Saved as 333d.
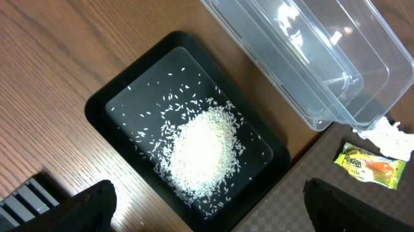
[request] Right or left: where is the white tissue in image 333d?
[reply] right
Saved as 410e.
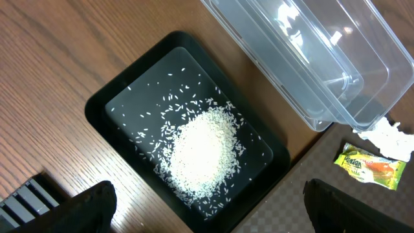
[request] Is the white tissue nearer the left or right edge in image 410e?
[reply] right
